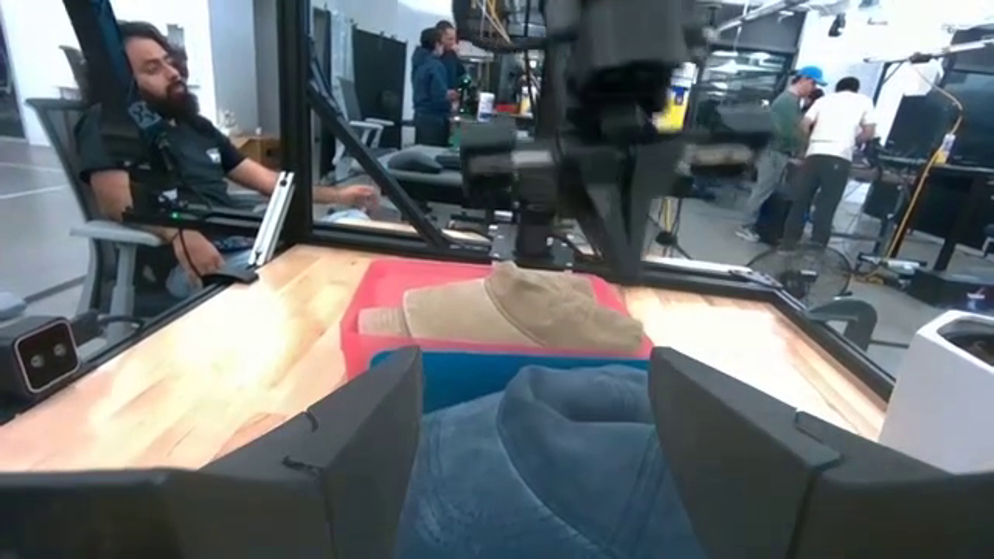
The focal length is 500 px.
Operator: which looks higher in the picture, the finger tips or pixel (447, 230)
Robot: pixel (447, 230)
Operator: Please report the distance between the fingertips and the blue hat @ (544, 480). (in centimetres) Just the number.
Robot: 14.8
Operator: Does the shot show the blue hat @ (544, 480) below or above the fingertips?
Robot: below
